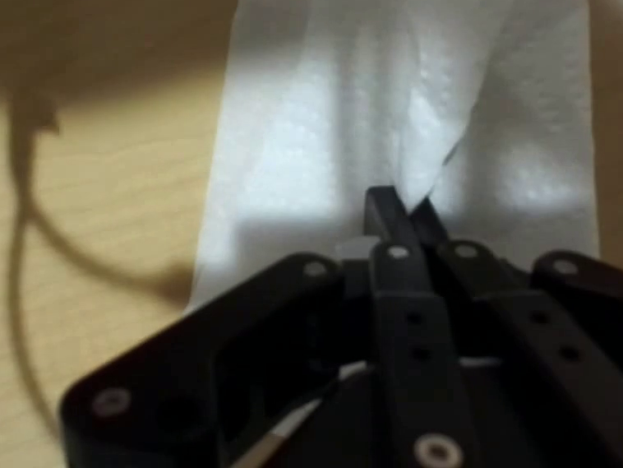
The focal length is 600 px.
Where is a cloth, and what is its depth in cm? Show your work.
Position in the image: (289, 139)
Edge pixels: (223, 95), (589, 78)
Size in pixels = sqrt((589 - 223)**2 + (95 - 78)**2) = 366 px
True size ~ 10.4 cm
Distance from the camera = focal length * true size / size in pixels = 600 * 10.4 / 366 = 17.0 cm
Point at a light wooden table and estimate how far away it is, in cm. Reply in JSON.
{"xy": [117, 155], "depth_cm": 20.0}
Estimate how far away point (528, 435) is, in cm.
8.2
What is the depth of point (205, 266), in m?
0.19
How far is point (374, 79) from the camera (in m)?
0.17
